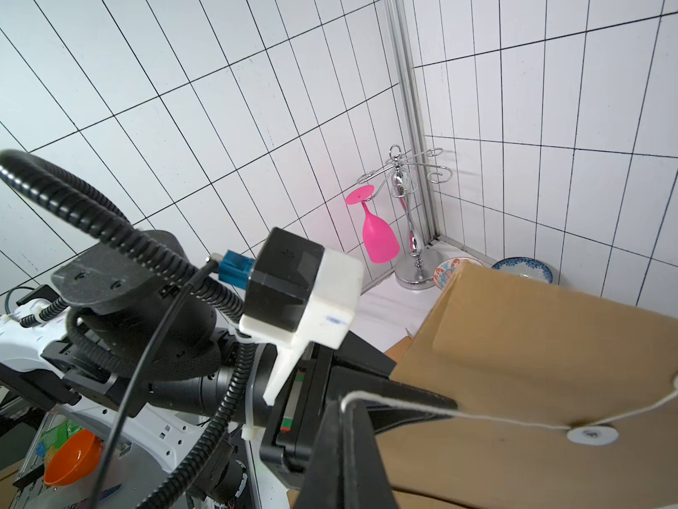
Input: Tell me if the small disc seen at x=593, y=435 is farther away than point x=534, y=210. (yes/no)
Output: no
Input: Tell me if point x=136, y=420 is farther away than point x=340, y=269. (yes/no)
Output: yes
Input: Tell me if point x=488, y=311 is farther away than point x=229, y=89. (yes/no)
Output: no
Input: Tell me if point x=570, y=122 is farther away than point x=417, y=62. (yes/no)
Output: no
Input: Length of the straight line joining the small disc seen at x=593, y=435 and point x=417, y=62? A rough figure will do. Don't use digits.
Output: seventy-five centimetres
